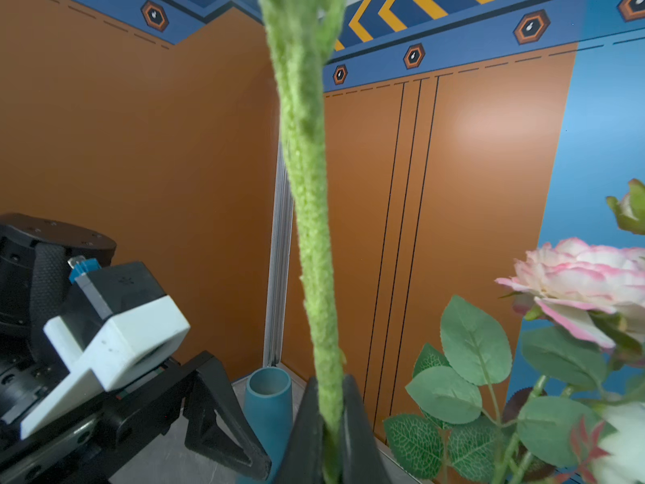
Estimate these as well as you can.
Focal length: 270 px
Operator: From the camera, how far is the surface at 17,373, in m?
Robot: The depth is 0.173 m.
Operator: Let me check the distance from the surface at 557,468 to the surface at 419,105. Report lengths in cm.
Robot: That's roughly 54.7 cm.
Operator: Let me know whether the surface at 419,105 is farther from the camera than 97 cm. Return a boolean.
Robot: false
